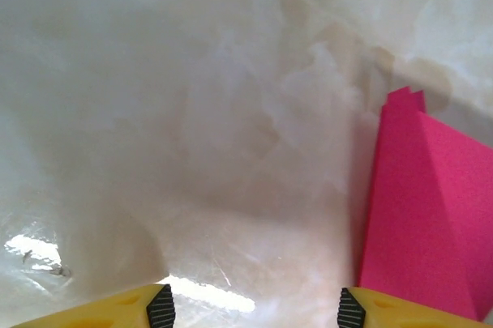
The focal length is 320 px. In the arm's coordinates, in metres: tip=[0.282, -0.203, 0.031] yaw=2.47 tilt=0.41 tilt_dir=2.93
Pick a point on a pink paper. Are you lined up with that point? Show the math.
Pink paper: at (442, 244)
Where the gripper would land: (236, 269)
Offset right in the picture ~ 0.071 m
Offset up in the picture ~ 0.007 m
Picture right, in the arm's axes = (cos(yaw), sin(yaw)) = (cos(2.47), sin(2.47)) = (-0.783, 0.622)
Picture up, in the arm's axes = (-sin(yaw), cos(yaw)) = (-0.622, -0.783)
Move = offset right * picture right + offset up * picture up = 0.071 * (-0.783, 0.622) + 0.007 * (-0.622, -0.783) = (-0.060, 0.039) m
New position = tip + move = (0.282, -0.203) + (-0.060, 0.039) = (0.222, -0.164) m
Length of the move = sqrt((-0.060)**2 + 0.039**2) = 0.072 m
Lined up (within 0.02 m)? 0.072 >= 0.02, so no
